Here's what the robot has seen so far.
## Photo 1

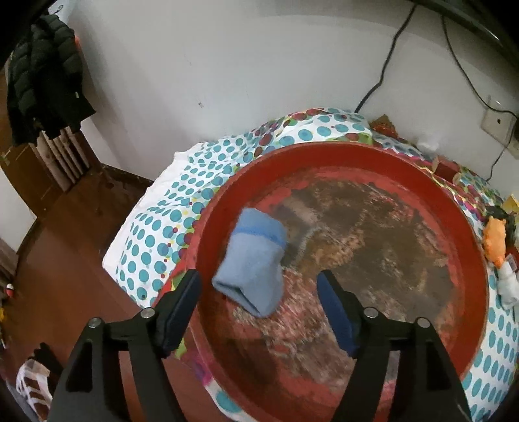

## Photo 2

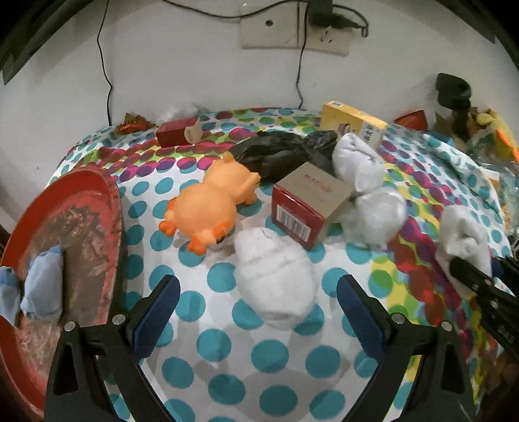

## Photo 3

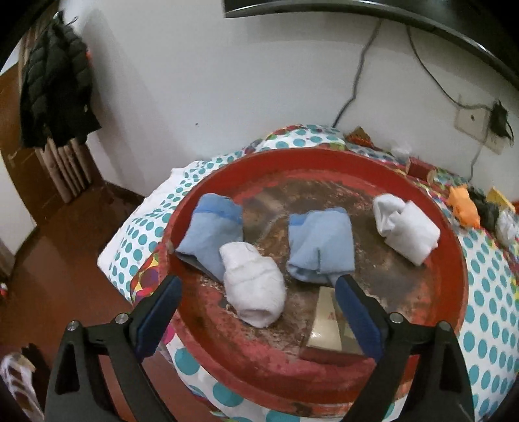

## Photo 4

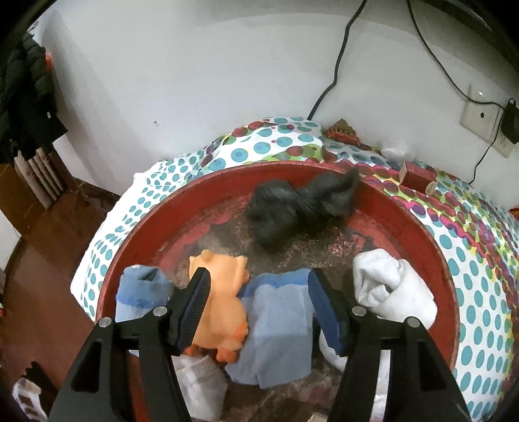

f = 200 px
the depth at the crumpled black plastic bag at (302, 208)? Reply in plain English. Estimated at 0.180 m.
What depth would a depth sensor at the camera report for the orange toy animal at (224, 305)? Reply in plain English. About 0.123 m.
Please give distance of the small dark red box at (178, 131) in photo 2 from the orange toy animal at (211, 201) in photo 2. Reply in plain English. Around 0.163 m, point to point.
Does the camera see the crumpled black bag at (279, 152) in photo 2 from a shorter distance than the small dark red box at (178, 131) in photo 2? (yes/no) Yes
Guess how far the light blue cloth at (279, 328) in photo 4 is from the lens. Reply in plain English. Roughly 0.116 m from the viewpoint.
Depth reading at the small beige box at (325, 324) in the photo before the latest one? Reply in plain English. 0.103 m, roughly.
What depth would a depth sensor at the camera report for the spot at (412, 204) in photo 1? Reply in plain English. The spot at (412, 204) in photo 1 sits about 0.214 m away.
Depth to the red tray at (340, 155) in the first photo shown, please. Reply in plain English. It's roughly 0.251 m from the lens.
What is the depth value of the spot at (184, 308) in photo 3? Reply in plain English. 0.143 m or so.
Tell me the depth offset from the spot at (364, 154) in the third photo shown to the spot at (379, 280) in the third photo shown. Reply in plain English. -0.182 m, approximately.
